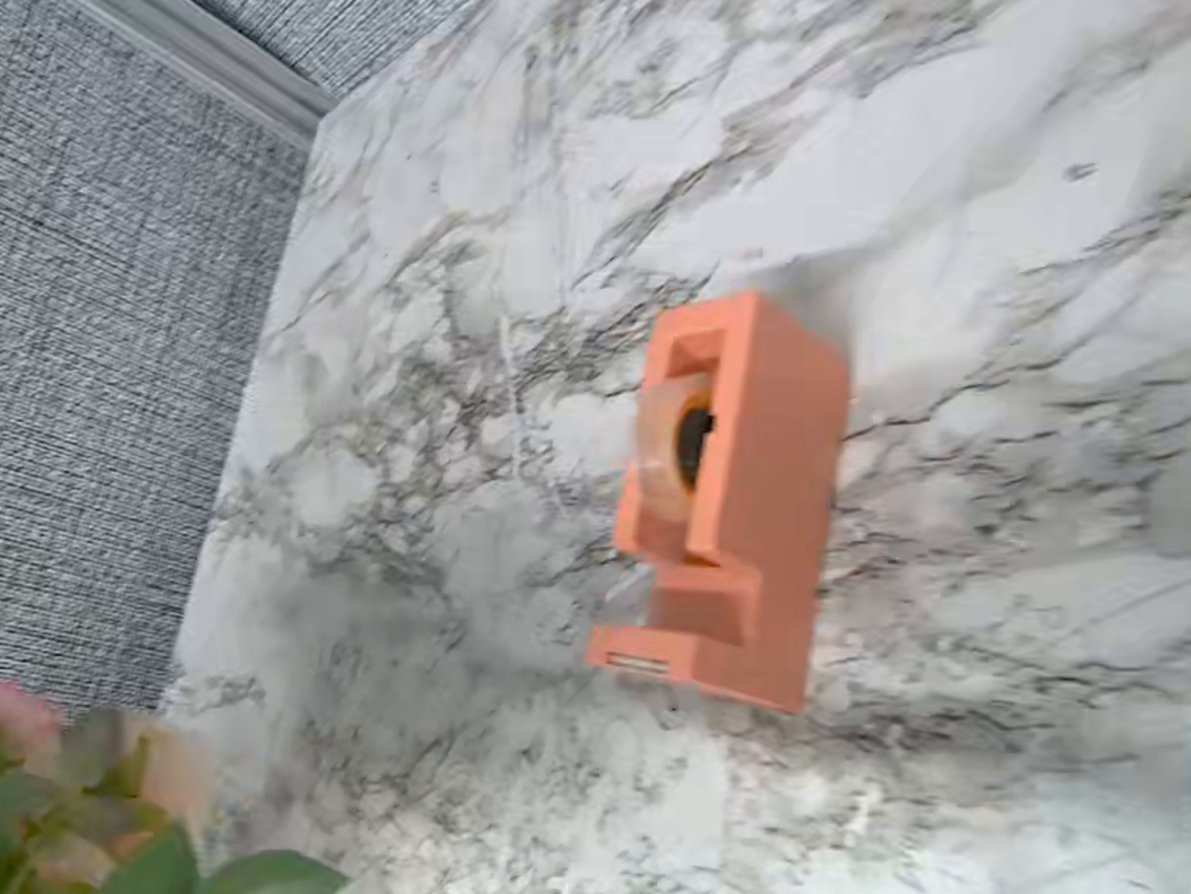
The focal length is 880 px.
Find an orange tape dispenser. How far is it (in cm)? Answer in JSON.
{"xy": [728, 484], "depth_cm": 26.1}
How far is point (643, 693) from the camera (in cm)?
34.0
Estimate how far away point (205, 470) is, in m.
0.803
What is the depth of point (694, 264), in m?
0.391
